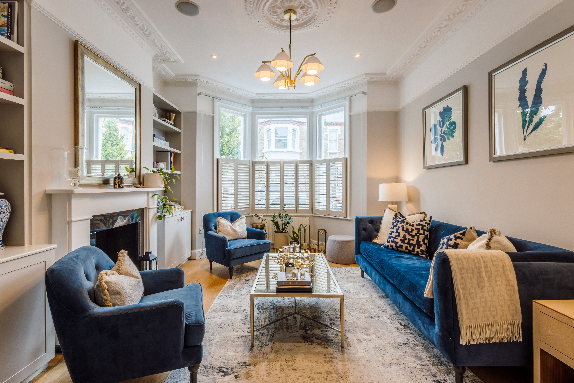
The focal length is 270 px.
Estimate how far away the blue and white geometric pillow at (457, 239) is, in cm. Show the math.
Opposite edges: (437, 249), (477, 234)
True size ≈ 36.3 cm
Size in the image = √((477 - 437)² + (249 - 234)²) = 43 px
Distance = focal length × true size / size in the image = 270 × 36.3 / 43 = 227.9 cm
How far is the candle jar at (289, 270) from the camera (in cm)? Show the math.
Opposite edges: (289, 262), (290, 279)
True size ≈ 15.0 cm
Size in the image = √((290 - 289)² + (279 - 262)²) = 17 px
Distance = focal length × true size / size in the image = 270 × 15.0 / 17 = 238.2 cm
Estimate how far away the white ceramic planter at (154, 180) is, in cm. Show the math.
Opposite edges: (144, 179), (162, 179)
True size ≈ 22.9 cm
Size in the image = 162 - 144 = 18 px
Distance = focal length × true size / size in the image = 270 × 22.9 / 18 = 343.5 cm
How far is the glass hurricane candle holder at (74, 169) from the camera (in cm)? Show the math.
Opposite edges: (75, 145), (75, 188)
True size ≈ 33.9 cm
Size in the image = 188 - 145 = 43 px
Distance = focal length × true size / size in the image = 270 × 33.9 / 43 = 212.9 cm
